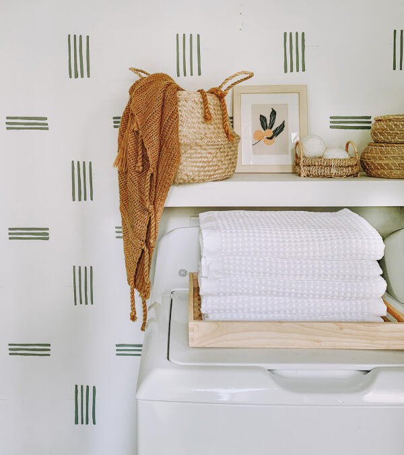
Estimate the camera's range to the white ball in tray at 335,153. Approximately 1.83 m
Estimate the camera's range to the woven seagrass basket at 205,133. Approximately 1.72 m
Estimate the camera's range to the folded towel at 289,306. Approximately 1.45 m
Estimate the camera's range to the small woven tray at 326,164. Approximately 1.82 m
Estimate the camera's range to the white waffle towel at 294,288. Approximately 1.45 m
Estimate the camera's range to the stack of white towel at 290,267. Approximately 1.45 m
From where this photo was taken, how far away is pixel 34,389? Approximately 2.14 m
From this vantage point, how far off is pixel 7,156? Approximately 2.05 m
